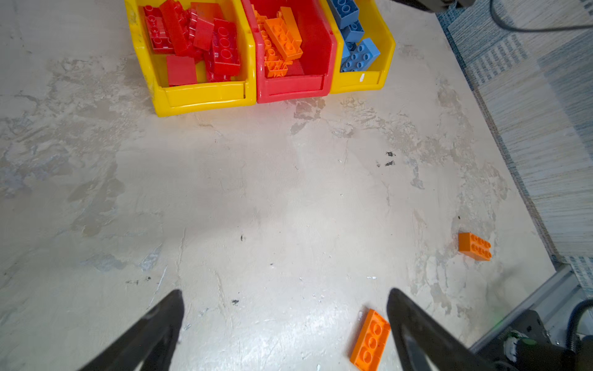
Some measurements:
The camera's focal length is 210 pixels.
Plotting raw top-origin pixel (x, y) centers on a standard y-up chart, which point sits nearer the chart's bottom, the blue brick @ (353, 34) or the orange lego brick @ (369, 348)?
The blue brick.

With y measured downward from the top of the image, whose center has the lower y number, the blue brick @ (353, 34) or the orange lego brick @ (369, 348)?
The blue brick.

If the gripper slid straight sideways into the orange lego brick @ (369, 348), which side of the orange lego brick @ (369, 348), as the camera sees it, would take the hit, left or right?
Left.

